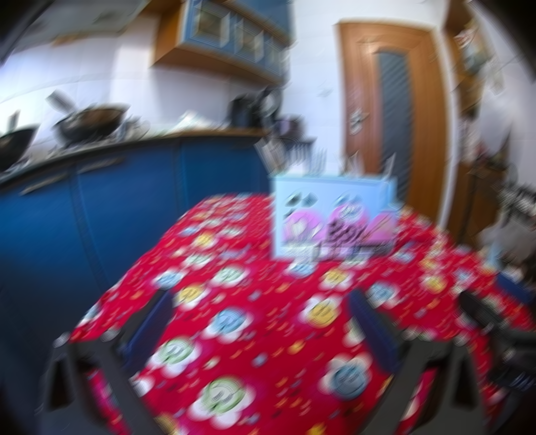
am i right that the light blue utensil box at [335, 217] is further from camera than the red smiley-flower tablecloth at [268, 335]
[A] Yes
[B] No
A

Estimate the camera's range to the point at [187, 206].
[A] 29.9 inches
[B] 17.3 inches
A

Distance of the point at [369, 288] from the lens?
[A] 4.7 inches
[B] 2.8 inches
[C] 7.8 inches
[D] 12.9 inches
C

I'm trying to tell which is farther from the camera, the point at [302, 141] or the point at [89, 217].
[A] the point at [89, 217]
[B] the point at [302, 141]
B

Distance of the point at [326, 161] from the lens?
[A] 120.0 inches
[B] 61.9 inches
B

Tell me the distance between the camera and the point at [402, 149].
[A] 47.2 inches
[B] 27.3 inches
A

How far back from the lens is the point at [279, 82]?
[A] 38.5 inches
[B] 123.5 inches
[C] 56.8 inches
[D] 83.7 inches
C

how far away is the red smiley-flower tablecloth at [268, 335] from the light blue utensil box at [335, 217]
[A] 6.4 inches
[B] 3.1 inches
A

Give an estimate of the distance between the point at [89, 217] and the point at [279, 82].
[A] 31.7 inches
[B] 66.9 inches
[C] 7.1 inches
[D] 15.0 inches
B

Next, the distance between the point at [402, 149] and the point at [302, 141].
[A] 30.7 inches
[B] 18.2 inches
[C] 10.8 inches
A

